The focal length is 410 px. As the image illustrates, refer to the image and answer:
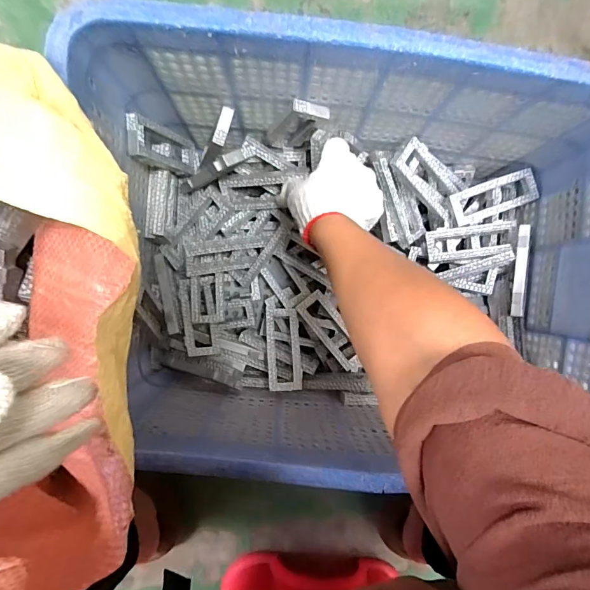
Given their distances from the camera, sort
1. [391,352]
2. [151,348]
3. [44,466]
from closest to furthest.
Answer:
[44,466] → [391,352] → [151,348]

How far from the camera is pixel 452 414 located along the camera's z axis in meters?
0.196

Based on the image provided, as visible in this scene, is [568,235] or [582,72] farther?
[568,235]

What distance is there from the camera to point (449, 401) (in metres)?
0.201

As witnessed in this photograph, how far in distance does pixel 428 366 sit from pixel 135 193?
0.382 meters

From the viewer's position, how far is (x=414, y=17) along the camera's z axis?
609 millimetres

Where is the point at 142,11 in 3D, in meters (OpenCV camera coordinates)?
(-0.111, -0.208, 0.324)

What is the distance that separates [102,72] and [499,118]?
373mm

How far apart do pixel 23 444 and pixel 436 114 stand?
17.40 inches

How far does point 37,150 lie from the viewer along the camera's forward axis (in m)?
0.216

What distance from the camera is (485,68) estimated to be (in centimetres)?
33.6

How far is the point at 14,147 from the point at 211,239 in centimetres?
31.9

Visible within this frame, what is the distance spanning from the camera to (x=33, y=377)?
0.190m

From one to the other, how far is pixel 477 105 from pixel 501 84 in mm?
45

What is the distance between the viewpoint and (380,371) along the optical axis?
0.906 ft

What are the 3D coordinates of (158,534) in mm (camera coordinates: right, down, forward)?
(-183, 322, 546)

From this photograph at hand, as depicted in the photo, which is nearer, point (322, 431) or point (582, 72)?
point (582, 72)

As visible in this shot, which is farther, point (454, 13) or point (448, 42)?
point (454, 13)

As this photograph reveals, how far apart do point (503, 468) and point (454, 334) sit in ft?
0.271

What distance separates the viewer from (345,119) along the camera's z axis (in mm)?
474

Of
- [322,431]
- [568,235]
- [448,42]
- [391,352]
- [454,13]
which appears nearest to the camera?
[391,352]

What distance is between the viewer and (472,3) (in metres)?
0.606

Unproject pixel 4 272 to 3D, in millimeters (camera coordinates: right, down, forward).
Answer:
(-223, -16, 331)
